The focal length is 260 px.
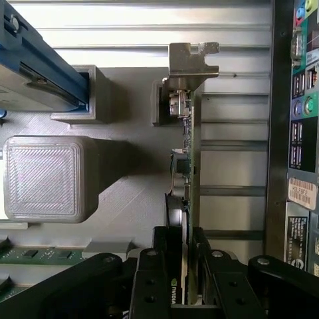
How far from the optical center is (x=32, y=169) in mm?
82

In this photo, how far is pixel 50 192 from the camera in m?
0.082

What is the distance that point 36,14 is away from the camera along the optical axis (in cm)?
22.3

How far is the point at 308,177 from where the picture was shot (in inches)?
7.09

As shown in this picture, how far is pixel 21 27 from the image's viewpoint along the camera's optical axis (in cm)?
10.0

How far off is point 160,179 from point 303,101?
12.4 cm

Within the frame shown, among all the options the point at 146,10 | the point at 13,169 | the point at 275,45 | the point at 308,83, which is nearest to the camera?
the point at 13,169

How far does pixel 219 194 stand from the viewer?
23.0cm

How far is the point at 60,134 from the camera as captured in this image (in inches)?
8.83

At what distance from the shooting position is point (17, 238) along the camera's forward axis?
0.232 meters

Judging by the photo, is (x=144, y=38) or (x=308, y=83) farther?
(x=144, y=38)

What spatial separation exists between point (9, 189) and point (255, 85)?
205 mm

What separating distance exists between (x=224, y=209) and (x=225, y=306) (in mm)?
165

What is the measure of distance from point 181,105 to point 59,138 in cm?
8.4

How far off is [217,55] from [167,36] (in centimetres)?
4.5

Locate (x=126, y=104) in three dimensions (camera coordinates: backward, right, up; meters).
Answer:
(-0.221, -0.028, 0.046)

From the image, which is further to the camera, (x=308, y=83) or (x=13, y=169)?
(x=308, y=83)

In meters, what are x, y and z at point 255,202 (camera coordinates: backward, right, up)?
(-0.229, 0.084, -0.038)

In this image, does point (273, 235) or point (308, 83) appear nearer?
point (308, 83)

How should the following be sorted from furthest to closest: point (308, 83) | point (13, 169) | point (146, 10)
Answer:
1. point (146, 10)
2. point (308, 83)
3. point (13, 169)

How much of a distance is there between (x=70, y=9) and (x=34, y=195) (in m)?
0.202

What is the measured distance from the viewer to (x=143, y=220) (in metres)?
0.227

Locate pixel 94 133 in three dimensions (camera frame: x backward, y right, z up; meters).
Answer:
(-0.223, -0.056, 0.022)
